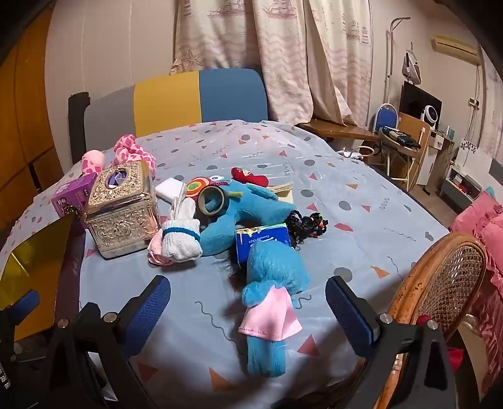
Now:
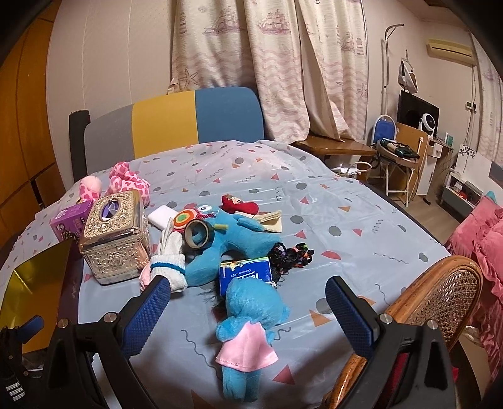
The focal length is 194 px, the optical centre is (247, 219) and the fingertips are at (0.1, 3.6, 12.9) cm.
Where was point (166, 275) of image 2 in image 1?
[180, 241]
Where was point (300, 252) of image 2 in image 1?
[315, 221]
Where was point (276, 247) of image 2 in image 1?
[292, 215]
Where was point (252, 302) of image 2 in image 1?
[278, 263]
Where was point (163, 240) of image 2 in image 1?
[175, 206]
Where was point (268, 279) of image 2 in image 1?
[288, 245]
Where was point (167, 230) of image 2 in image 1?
[180, 196]
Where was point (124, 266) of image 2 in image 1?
[131, 236]
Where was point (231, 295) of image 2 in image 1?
[256, 256]
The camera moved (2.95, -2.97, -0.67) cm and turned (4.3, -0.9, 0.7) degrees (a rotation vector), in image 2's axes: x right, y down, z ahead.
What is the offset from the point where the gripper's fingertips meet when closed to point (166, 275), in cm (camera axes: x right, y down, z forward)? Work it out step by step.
Same point in image 1: (180, 241)
Lens distortion: too large to triangulate
Estimated depth ≈ 23.6 cm
Right of the camera ≈ -10.8 cm
Down from the camera ≈ 7.4 cm
Offset = (right, down, depth) − fingertips = (-10.8, 7.4, 23.6) − (0.1, 3.6, 12.9) = (-10.9, 3.8, 10.7) cm
Between the fingers? no
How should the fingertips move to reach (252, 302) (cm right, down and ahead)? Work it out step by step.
Same point in image 1: (278, 263)
Lens distortion: small
With the camera's turn undone = (278, 263) rotated by (-4.3, 0.9, -0.7) degrees = (282, 278)
Shift in x = 282 − 252 = 30 px
Pixels from centre = 282 − 247 = 35 px
Depth = (focal length × move right − pixels from centre × move ahead) ÷ shift = (194 × 2.95 − 35 × (-0.67)) ÷ 30 = (572.3 − (-23.45)) ÷ 30 = 595.75 ÷ 30 = 19.9 cm
Right of the camera ≈ 0.6 cm
Down from the camera ≈ 9.0 cm
Offset = (right, down, depth) − fingertips = (0.6, 9.0, 19.9) − (0.1, 3.6, 12.9) = (0.5, 5.4, 7.0) cm
Between the fingers? no
